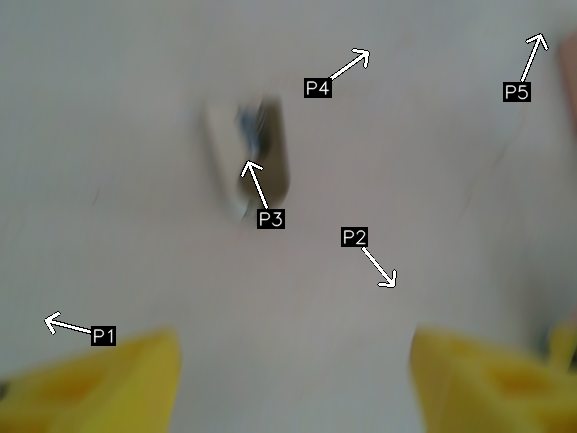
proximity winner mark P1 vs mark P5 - mark P1
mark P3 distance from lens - 17.8 cm
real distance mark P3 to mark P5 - 33.8 cm
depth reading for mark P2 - 21.5 cm
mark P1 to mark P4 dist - 25.6 cm
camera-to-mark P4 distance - 25.9 cm
